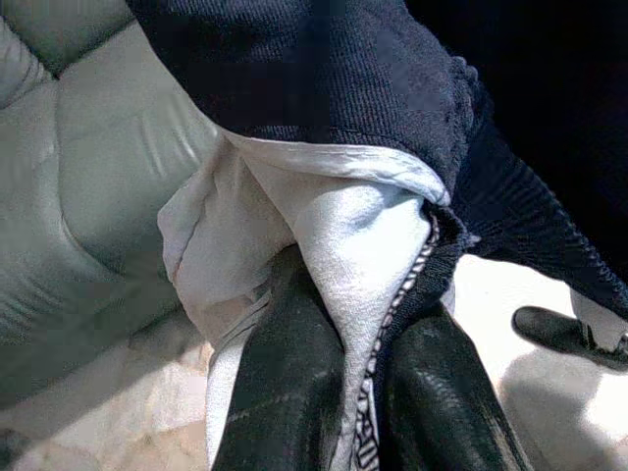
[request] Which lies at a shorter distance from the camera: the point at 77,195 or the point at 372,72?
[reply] point at 372,72
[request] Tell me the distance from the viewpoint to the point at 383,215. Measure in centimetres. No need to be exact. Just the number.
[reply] 6
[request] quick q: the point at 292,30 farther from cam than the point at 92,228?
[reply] no
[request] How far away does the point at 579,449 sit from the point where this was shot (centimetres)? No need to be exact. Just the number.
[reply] 63
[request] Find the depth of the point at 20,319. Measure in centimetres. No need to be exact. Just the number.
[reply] 62
